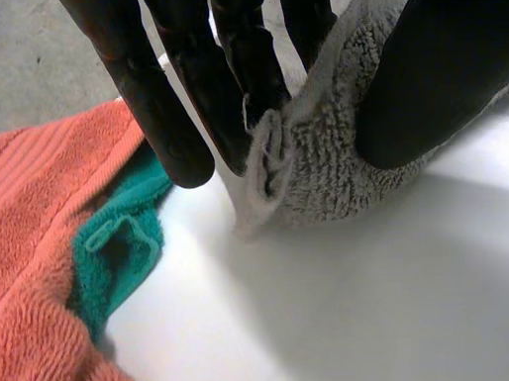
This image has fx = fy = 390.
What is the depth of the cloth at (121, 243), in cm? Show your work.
Real span ≈ 4.0 cm
Edge pixels: (89, 220), (153, 267)
Span in pixels = sqrt((153 - 89)^2 + (267 - 220)^2) = 79 px
Distance = focal length * real span / span in pixels = 390 * 4.0 / 79 = 19.7 cm
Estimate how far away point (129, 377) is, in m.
0.146
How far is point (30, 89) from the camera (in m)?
0.512
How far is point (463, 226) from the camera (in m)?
0.120
